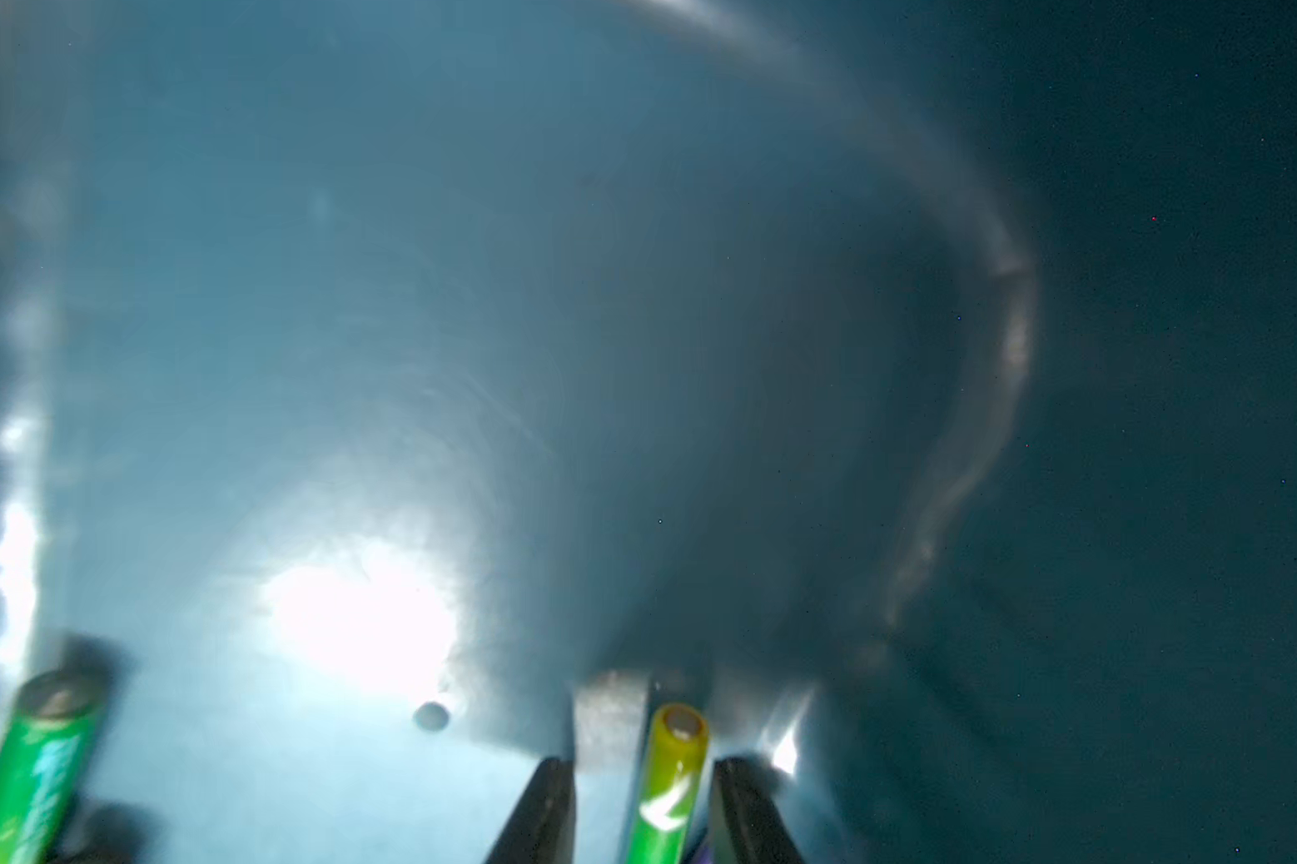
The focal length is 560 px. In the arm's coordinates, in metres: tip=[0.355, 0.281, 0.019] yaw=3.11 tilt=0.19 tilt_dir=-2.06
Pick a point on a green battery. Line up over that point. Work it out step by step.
Green battery: at (660, 826)
Where the gripper would land: (629, 774)
Offset right in the image ≈ 0.005 m
Offset up in the image ≈ -0.007 m
Image right, in the arm's axes = (cos(yaw), sin(yaw)) = (cos(3.11), sin(3.11)) = (-1.000, 0.032)
Image up, in the arm's axes = (-sin(yaw), cos(yaw)) = (-0.032, -1.000)
Move = offset right × image right + offset up × image up = 0.005 × (-1.000, 0.032) + (-0.007) × (-0.032, -1.000) = (-0.005, 0.007) m
Goal = tip + move = (0.355, 0.281) + (-0.005, 0.007) = (0.350, 0.288) m
Length of the move = √((-0.005)² + 0.007²) = 0.009 m
Already lined up (within 0.02 m)? 0.009 < 0.02, so yes
